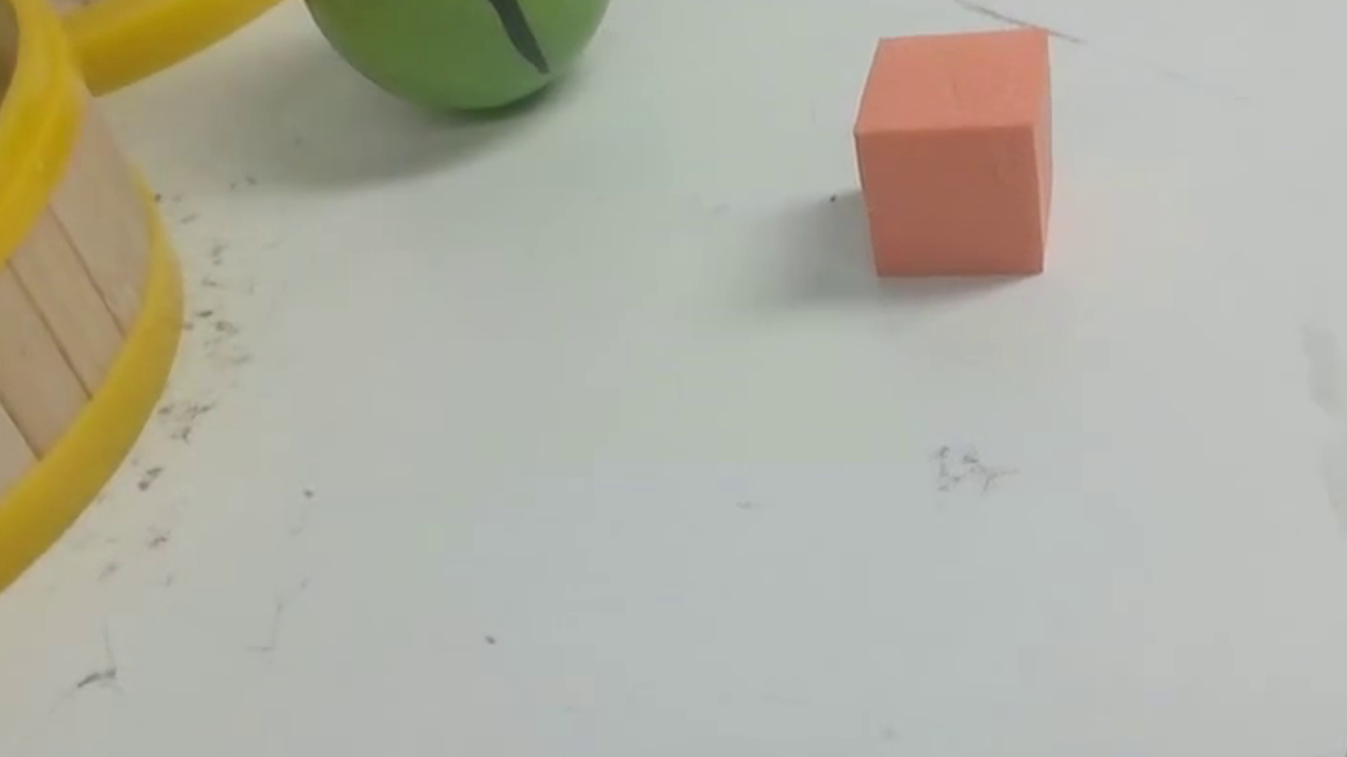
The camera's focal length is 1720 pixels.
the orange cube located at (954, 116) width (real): 36 millimeters
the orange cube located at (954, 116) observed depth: 322 millimeters
